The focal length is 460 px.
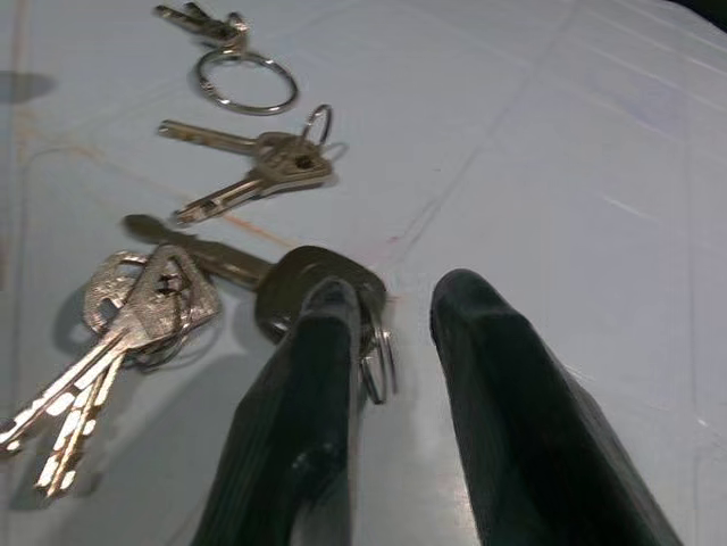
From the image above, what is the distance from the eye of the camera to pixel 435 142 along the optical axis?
0.655 ft

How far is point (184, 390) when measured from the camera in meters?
0.10

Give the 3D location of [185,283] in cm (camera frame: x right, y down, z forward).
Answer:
(-4.4, 0.4, 11.6)

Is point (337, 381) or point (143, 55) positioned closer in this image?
point (337, 381)

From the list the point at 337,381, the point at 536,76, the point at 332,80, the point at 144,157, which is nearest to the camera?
the point at 337,381

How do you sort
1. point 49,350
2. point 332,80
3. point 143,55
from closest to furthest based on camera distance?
point 49,350 → point 143,55 → point 332,80

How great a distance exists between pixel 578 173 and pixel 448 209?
94 mm

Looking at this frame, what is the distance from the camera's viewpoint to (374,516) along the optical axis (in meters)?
0.10

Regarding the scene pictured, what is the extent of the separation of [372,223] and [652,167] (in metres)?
0.20

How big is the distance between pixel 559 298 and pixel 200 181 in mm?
127

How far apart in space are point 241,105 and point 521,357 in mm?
144

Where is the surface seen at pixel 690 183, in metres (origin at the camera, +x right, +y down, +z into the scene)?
(0.188, -0.048, 0.260)

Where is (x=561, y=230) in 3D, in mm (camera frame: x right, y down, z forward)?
(83, -16, 189)

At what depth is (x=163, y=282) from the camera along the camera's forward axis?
11.3 cm

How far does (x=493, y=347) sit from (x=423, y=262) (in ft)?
0.27

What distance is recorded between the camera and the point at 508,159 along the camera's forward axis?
21.1 cm

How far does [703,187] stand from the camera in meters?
0.26

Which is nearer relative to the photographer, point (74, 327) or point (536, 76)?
point (74, 327)

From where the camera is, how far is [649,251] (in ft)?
0.66

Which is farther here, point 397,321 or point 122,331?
point 397,321

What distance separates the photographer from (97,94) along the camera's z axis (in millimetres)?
154

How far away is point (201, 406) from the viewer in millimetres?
103

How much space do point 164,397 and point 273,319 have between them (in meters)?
0.03
